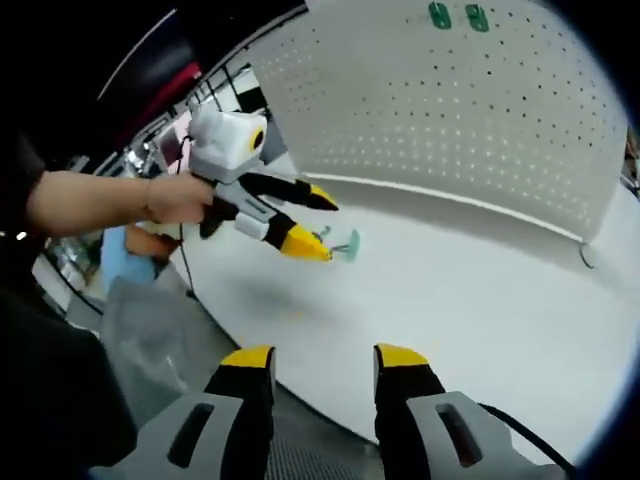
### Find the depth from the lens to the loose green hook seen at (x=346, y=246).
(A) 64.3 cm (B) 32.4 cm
(B)

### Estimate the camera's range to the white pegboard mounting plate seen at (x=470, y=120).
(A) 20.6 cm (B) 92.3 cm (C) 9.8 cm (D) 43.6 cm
(A)

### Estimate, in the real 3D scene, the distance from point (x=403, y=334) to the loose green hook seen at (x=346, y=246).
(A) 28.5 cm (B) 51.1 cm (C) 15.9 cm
(C)

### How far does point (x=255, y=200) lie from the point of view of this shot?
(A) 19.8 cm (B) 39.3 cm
(A)

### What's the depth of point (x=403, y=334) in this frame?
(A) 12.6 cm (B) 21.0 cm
(B)

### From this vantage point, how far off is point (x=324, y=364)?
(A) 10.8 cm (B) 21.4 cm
(B)

